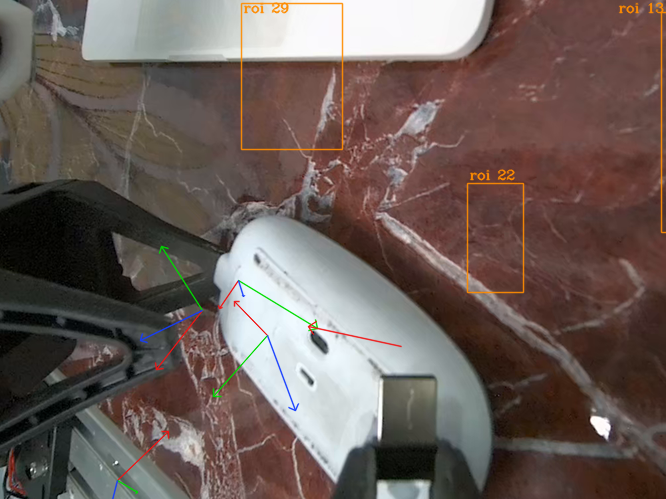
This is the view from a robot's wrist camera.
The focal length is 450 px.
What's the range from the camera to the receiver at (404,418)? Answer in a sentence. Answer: It's 3.7 inches away.
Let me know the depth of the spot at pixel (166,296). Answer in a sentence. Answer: It's roughly 8.3 inches from the lens.
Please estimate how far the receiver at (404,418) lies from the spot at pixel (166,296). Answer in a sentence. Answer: They're about 5.8 inches apart.
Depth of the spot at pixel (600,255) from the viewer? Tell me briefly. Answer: Approximately 4.0 inches.
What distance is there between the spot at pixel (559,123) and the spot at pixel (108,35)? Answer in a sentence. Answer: I get 11.3 inches.
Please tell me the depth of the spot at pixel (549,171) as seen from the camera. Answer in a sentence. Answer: That's 4.3 inches.
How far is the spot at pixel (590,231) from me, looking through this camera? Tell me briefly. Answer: Around 4.0 inches.
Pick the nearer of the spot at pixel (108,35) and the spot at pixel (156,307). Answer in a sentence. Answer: The spot at pixel (156,307) is closer.
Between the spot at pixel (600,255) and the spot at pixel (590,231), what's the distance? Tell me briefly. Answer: 0.2 inches or so.
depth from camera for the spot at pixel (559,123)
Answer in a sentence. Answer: I'd estimate 4.2 inches.
